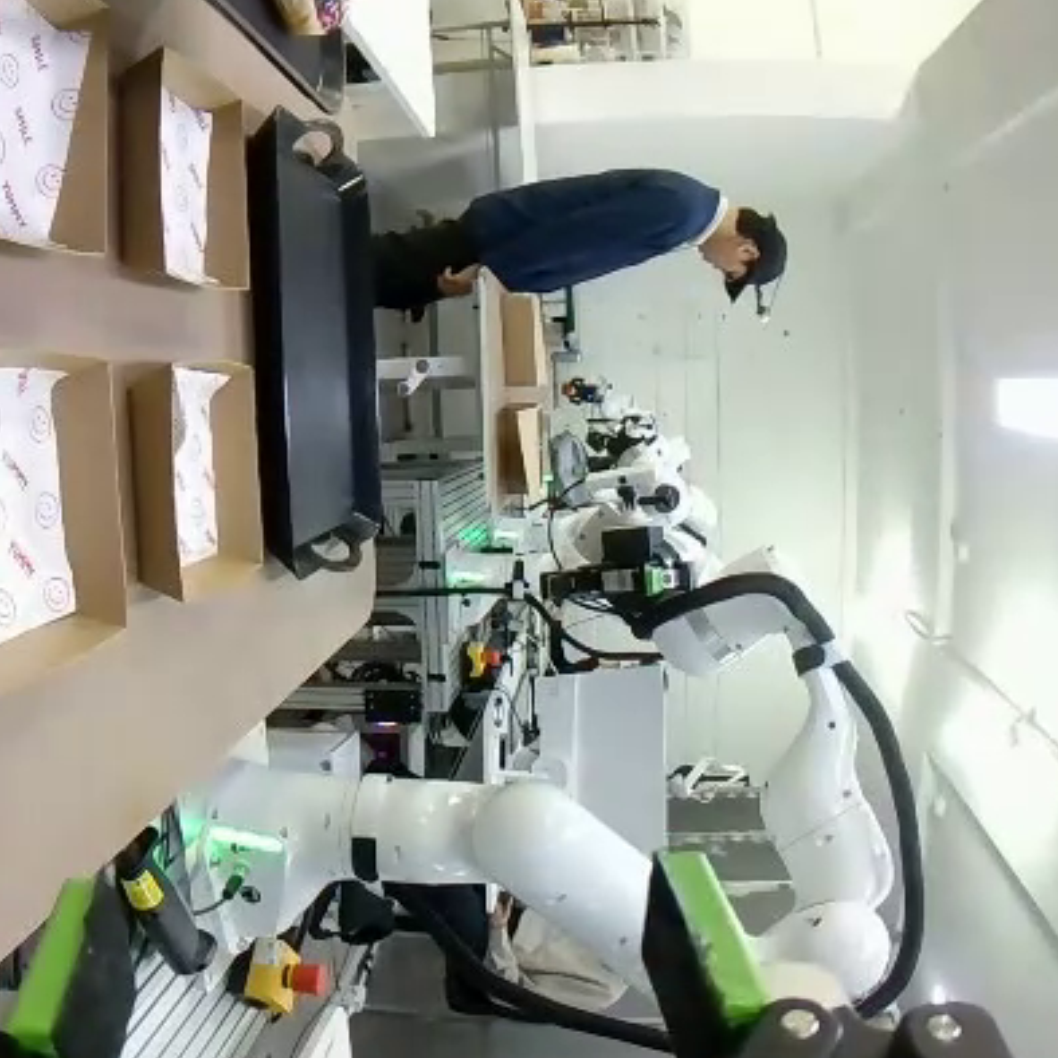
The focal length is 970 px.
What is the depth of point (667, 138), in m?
4.021
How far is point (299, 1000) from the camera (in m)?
1.173
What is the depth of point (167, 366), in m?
0.540
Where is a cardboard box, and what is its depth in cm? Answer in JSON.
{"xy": [167, 73], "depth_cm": 54.0}
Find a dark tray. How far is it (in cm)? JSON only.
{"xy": [315, 371], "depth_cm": 87.2}
